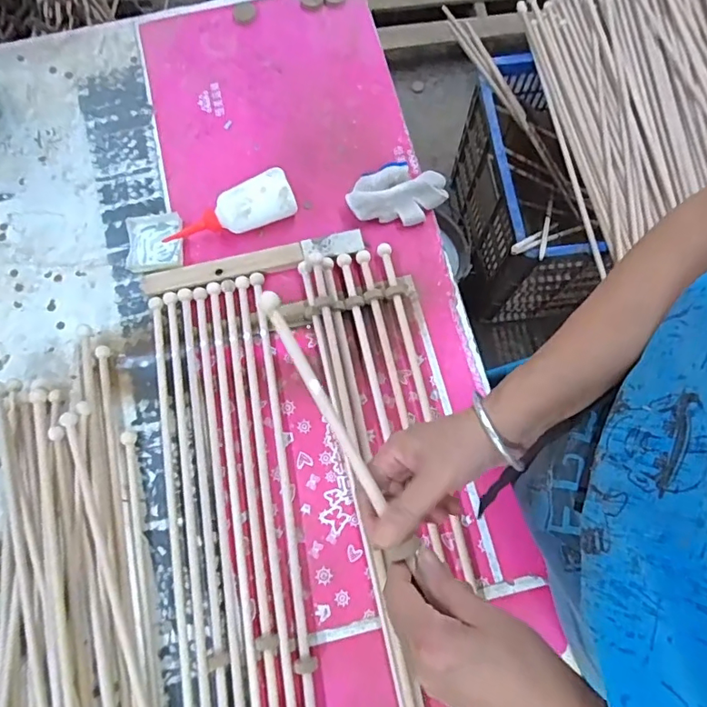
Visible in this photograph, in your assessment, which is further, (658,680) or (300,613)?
(300,613)

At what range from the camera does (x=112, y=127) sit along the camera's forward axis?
737 millimetres

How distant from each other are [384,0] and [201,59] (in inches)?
38.26

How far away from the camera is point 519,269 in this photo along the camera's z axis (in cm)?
104.6

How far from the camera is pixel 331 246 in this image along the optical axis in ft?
2.186

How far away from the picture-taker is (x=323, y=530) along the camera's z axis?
59.2 centimetres

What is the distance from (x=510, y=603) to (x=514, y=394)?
333 millimetres

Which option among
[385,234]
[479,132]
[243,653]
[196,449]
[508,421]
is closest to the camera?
[508,421]

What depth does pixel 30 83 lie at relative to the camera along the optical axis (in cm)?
75.1

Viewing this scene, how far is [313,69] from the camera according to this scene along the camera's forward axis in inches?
29.84

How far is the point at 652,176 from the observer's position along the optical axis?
956 mm

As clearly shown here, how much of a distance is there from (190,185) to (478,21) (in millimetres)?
1123

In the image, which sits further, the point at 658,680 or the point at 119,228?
the point at 119,228

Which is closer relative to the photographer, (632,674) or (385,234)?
(632,674)

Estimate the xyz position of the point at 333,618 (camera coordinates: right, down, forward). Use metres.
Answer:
(-0.022, 0.296, 0.565)

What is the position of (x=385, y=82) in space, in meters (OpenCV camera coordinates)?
(0.048, -0.401, 0.748)

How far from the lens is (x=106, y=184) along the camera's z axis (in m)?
0.715

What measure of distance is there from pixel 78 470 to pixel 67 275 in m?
0.269

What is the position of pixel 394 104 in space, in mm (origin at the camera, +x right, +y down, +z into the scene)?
(60, -362, 736)

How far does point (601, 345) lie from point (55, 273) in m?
0.668

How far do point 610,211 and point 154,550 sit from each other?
93.7 cm

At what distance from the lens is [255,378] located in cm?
63.5

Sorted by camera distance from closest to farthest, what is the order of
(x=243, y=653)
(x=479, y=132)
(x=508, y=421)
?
(x=508, y=421) → (x=243, y=653) → (x=479, y=132)
